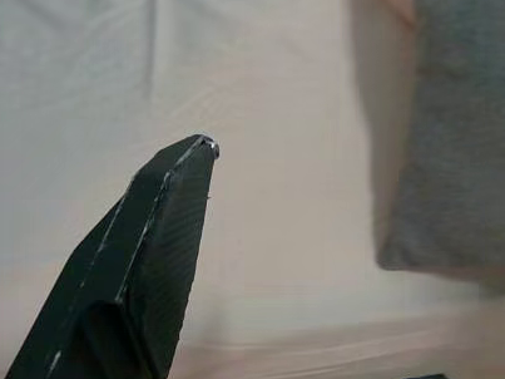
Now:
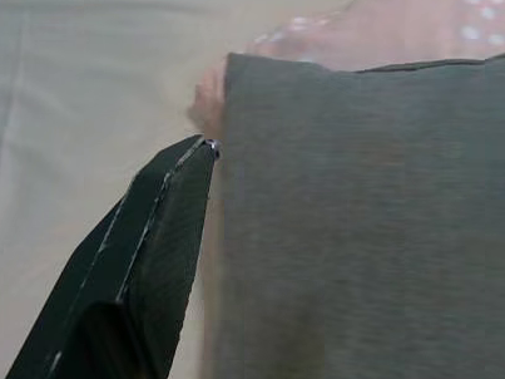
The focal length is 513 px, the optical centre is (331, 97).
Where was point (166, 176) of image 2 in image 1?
on the gripper
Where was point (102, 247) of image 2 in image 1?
on the gripper
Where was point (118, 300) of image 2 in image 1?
on the gripper
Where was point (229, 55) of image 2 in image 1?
out of view
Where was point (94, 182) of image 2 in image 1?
[251, 25]
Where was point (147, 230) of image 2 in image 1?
on the gripper
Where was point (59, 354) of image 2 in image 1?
on the gripper
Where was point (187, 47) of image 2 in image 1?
out of view
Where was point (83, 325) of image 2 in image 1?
on the gripper
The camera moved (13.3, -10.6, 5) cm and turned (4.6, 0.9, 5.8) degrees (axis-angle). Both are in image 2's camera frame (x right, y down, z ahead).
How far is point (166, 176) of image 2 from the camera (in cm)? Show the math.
Same point in image 1: it moves with the camera, so can't triangulate
Depth: about 8.7 cm
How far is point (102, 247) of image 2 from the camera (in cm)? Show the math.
Same point in image 1: it moves with the camera, so can't triangulate
Depth: about 7.3 cm
